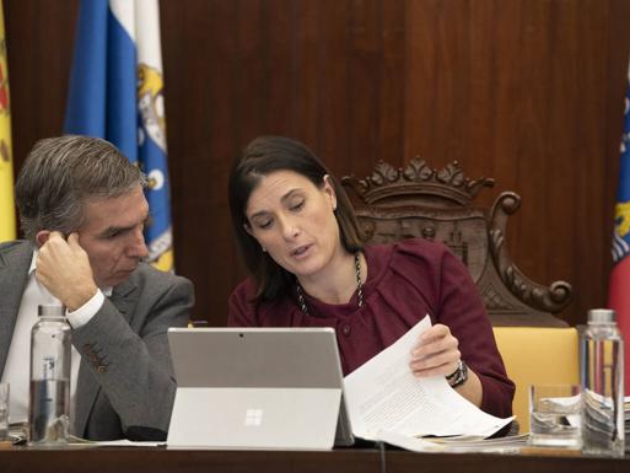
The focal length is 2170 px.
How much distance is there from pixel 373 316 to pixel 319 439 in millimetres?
2057

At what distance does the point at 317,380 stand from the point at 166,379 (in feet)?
3.44

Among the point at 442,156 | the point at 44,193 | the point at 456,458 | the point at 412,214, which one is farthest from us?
the point at 442,156

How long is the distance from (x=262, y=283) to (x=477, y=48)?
293 centimetres

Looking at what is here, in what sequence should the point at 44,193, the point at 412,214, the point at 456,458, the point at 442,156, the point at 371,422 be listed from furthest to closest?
the point at 442,156 > the point at 412,214 > the point at 44,193 > the point at 371,422 > the point at 456,458

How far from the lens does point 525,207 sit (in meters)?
7.95

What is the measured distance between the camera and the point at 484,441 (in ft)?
10.3

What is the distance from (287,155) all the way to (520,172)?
2.96 meters

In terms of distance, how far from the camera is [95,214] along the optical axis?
181 inches

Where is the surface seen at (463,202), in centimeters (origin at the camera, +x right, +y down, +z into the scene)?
(43, -10, 622)

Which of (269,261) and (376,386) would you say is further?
(269,261)

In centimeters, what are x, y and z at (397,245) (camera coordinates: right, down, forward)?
(20, 2, 538)

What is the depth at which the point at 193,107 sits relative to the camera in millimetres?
8124

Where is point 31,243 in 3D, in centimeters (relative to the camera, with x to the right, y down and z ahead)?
(-64, 2, 487)

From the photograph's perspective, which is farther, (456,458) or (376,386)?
(376,386)

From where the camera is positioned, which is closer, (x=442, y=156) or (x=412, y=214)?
(x=412, y=214)

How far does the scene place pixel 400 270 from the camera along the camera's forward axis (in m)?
5.23

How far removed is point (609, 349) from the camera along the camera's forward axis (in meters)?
3.05

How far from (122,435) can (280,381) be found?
1283mm

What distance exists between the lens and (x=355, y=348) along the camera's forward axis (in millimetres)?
5029

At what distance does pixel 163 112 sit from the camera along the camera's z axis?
7.65 meters

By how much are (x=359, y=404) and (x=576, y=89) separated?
14.6 ft

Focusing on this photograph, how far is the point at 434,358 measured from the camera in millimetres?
3835
